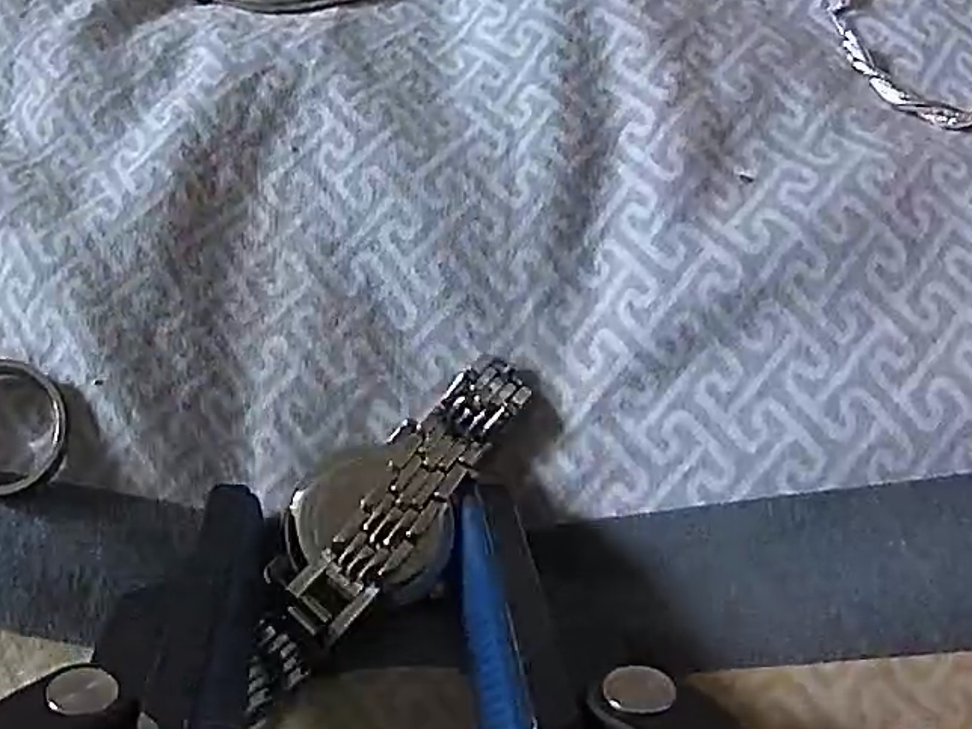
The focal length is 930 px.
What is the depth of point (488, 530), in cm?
9.9
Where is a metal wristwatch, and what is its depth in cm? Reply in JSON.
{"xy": [367, 519], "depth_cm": 10.5}
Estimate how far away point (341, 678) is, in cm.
10.0
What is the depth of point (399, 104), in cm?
14.0
